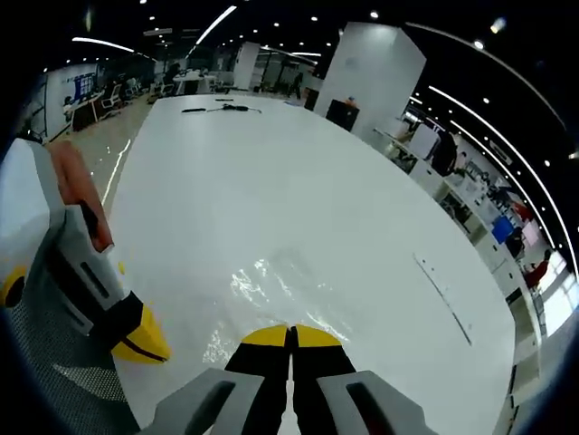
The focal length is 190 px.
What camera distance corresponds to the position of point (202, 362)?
0.16m

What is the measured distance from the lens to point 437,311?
0.969ft

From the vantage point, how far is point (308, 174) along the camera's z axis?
1.633 ft

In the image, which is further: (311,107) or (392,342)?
(311,107)

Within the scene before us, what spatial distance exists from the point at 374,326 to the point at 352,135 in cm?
117.2

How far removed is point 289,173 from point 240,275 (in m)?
0.31

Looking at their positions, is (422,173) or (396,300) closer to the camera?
(396,300)

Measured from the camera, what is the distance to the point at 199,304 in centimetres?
20.4

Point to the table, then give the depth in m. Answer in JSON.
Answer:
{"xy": [271, 172], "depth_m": 0.451}

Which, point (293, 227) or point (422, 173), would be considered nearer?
point (293, 227)

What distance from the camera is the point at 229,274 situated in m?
0.25

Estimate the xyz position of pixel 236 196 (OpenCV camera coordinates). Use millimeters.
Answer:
(-103, -71, 356)

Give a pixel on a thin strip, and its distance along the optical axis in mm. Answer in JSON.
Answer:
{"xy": [441, 294], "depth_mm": 330}

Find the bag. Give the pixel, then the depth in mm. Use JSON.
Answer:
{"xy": [271, 285], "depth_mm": 253}

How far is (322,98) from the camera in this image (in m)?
2.30

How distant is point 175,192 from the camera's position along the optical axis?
31.5 cm

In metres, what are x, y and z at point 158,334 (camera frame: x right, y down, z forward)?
(-0.095, 0.074, 0.101)

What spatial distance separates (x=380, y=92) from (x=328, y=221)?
2.47 meters

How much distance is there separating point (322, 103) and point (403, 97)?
1221 mm

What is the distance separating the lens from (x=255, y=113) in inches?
33.35
